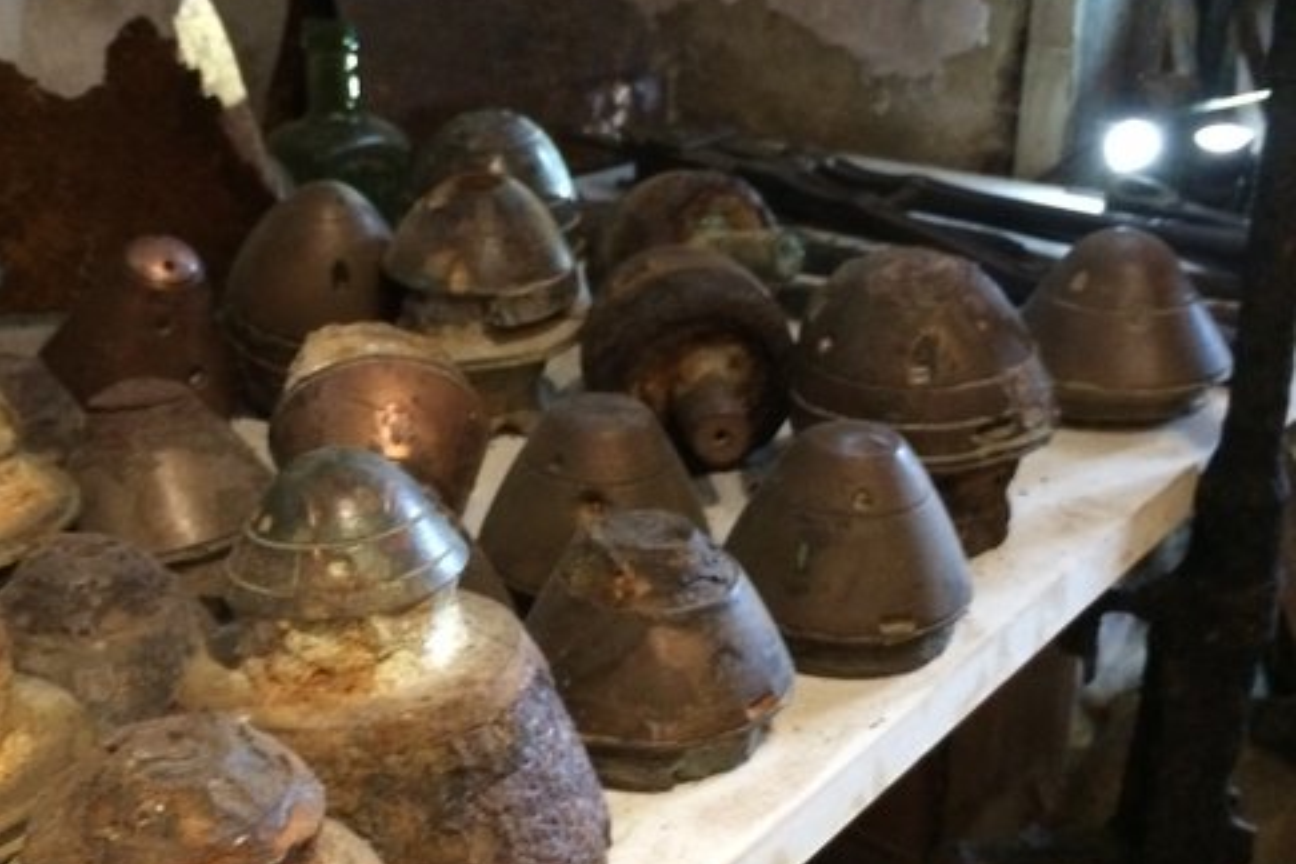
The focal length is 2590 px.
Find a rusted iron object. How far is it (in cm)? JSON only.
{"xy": [414, 710], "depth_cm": 50.2}
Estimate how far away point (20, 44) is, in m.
0.838
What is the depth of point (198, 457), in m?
0.626
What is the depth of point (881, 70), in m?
1.006
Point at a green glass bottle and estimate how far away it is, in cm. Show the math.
Pixel: (342, 124)
Opposite edges: (305, 22), (388, 222)
Size in pixels = √((388 - 305)² + (222 - 22)²) = 217 px
Actual size ≈ 7.2 cm
Distance = focal length × actual size / size in pixels = 2590 × 7.2 / 217 = 85.9 cm
